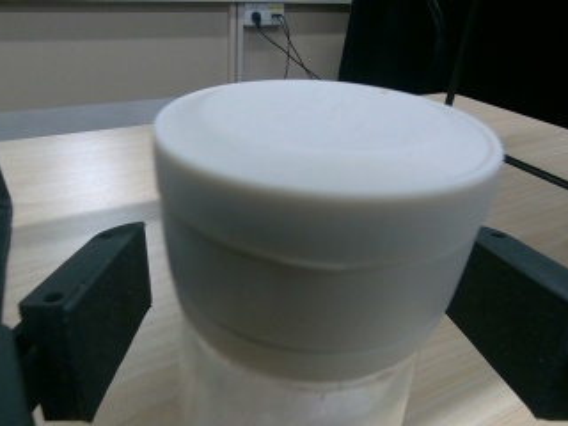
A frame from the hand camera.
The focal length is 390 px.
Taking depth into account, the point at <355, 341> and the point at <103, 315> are 5.1 centimeters apart.
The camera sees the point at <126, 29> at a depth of 137.2 centimeters.
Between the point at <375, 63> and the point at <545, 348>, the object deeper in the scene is the point at <375, 63>.
